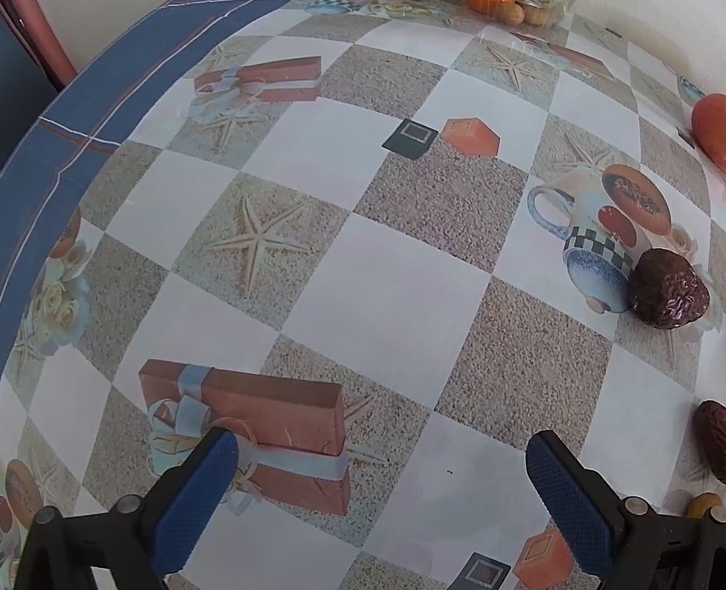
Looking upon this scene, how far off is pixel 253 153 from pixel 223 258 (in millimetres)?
61

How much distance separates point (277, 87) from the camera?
18.2 centimetres

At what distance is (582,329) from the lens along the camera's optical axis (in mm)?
128

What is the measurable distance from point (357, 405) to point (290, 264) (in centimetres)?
6.4

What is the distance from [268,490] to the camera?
0.373 ft

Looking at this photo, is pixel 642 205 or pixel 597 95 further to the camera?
pixel 597 95

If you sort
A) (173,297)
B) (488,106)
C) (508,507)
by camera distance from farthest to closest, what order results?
(488,106) > (173,297) > (508,507)

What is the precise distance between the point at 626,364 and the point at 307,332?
0.464 feet

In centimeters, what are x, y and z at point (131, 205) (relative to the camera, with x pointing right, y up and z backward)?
(-13.3, 5.5, -16.3)

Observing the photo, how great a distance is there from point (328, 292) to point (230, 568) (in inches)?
4.90

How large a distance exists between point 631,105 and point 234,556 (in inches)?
14.37

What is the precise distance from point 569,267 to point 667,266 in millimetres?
48

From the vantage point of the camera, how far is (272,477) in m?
0.116

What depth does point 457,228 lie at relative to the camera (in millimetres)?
146

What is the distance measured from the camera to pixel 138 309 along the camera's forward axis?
0.141m

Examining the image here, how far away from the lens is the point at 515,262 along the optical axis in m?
0.140

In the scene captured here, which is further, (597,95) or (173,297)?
(597,95)

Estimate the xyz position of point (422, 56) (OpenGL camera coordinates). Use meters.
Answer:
(0.036, 0.157, -0.185)

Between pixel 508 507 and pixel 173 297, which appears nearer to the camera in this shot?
pixel 508 507

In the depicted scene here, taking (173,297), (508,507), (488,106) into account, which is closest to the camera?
(508,507)

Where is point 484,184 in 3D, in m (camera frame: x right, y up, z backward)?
(0.056, 0.053, -0.152)

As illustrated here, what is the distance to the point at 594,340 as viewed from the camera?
0.127m

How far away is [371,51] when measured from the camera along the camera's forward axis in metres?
0.189
